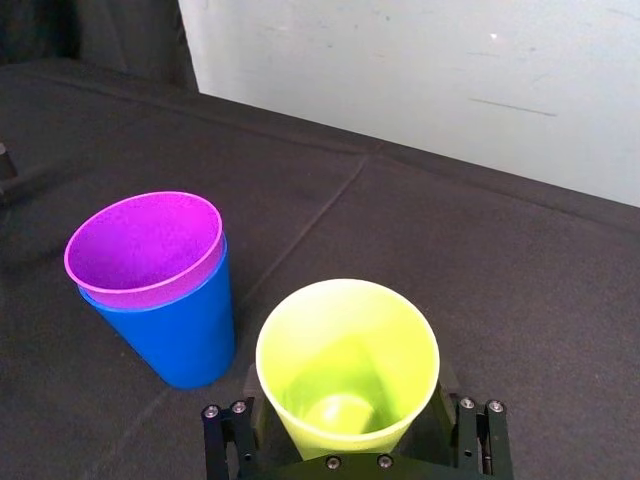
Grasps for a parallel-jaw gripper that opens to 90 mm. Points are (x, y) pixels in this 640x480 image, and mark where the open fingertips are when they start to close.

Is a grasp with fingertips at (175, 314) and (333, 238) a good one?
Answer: No

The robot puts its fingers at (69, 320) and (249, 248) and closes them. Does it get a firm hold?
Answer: Yes

